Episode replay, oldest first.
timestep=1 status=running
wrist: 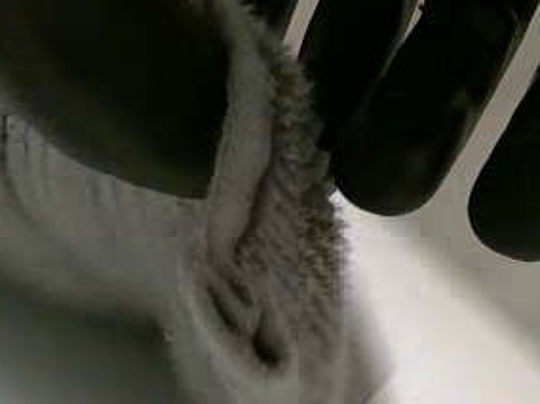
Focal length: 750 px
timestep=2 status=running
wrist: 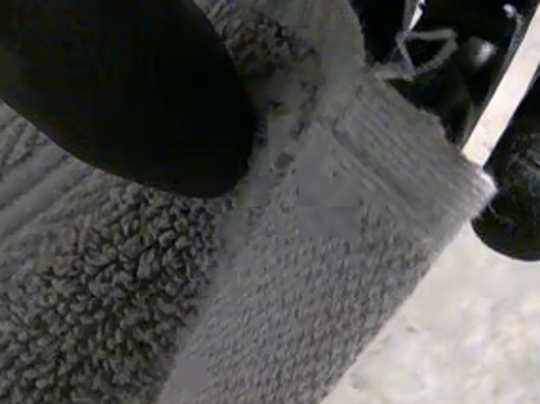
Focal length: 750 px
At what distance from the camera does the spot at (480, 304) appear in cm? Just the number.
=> 59.9
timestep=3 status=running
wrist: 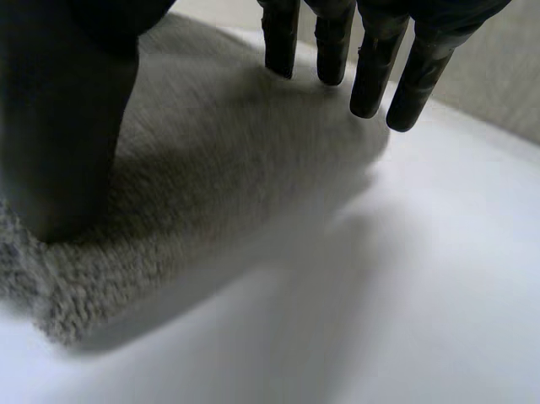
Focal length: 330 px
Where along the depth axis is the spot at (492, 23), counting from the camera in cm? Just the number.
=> 54.1
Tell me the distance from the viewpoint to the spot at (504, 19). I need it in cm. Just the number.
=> 52.9
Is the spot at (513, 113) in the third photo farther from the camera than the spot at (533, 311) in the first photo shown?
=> nope
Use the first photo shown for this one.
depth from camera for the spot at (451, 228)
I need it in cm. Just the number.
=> 69.2
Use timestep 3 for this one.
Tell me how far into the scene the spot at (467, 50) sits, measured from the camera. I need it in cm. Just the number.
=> 57.6
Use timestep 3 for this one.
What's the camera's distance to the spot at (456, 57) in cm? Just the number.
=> 59.0
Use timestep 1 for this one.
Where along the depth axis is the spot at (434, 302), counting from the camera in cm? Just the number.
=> 60.6
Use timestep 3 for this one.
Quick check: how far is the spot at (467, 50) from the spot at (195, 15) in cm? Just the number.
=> 52.5
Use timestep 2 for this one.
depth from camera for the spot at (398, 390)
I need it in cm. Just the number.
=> 55.1
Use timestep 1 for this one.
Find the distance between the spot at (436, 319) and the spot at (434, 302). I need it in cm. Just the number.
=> 3.5
